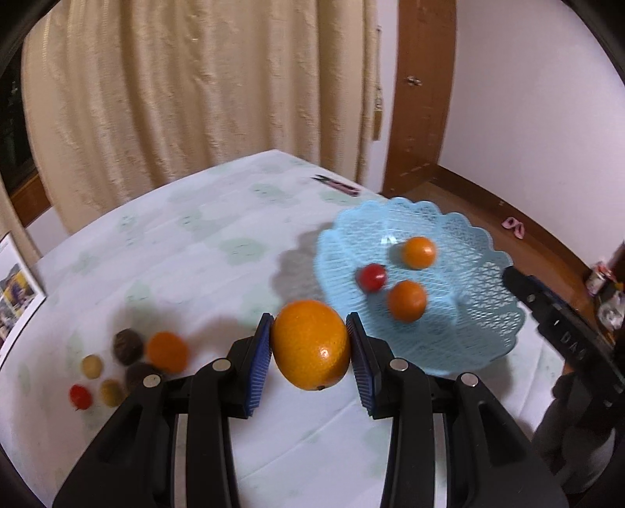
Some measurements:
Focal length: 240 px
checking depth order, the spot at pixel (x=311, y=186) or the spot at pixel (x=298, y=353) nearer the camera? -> the spot at pixel (x=298, y=353)
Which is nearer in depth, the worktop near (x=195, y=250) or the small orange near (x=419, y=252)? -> the small orange
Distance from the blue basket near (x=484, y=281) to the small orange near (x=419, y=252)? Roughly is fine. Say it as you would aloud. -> eighty-eight millimetres
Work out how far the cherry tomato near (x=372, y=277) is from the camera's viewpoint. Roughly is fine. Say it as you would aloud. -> two hundred thirty millimetres
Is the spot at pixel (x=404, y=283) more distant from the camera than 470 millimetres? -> no
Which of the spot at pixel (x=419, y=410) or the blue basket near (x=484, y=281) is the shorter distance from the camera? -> the spot at pixel (x=419, y=410)
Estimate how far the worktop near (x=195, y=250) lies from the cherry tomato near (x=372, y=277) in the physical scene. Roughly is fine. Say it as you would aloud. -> two hundred twenty-two millimetres
